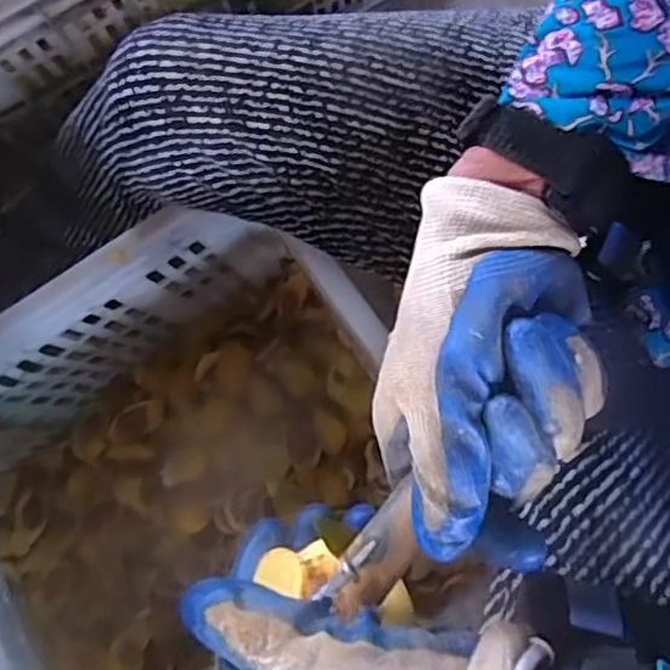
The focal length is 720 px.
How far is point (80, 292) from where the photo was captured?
48.4cm

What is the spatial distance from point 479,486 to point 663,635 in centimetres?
10.1

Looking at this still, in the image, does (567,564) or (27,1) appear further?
(27,1)

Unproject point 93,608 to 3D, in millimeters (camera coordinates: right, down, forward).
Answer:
(-208, 230, 695)

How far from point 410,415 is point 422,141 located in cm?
16.4

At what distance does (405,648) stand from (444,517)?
45 millimetres

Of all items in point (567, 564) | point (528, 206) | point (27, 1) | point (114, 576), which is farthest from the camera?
point (114, 576)

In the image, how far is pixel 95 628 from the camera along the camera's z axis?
0.69 meters

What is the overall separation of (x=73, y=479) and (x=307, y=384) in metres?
0.24

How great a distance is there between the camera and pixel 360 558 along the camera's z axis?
0.28 metres

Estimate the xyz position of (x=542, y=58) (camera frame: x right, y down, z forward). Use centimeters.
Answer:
(8.4, -11.2, 27.0)

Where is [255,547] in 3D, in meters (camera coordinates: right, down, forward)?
(-0.031, 0.085, 0.323)

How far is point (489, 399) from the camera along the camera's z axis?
0.839ft

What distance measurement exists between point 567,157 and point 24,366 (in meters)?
0.40

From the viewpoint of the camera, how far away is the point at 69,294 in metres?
0.48

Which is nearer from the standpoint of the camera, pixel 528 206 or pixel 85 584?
pixel 528 206

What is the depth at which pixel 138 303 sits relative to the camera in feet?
1.79

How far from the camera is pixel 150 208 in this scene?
46.9 centimetres

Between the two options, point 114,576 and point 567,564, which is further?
point 114,576

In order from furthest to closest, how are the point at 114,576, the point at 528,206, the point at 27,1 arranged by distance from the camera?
the point at 114,576
the point at 27,1
the point at 528,206

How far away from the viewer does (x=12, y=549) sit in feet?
2.34

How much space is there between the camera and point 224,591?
0.29m

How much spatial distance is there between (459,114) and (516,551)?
21.6 centimetres
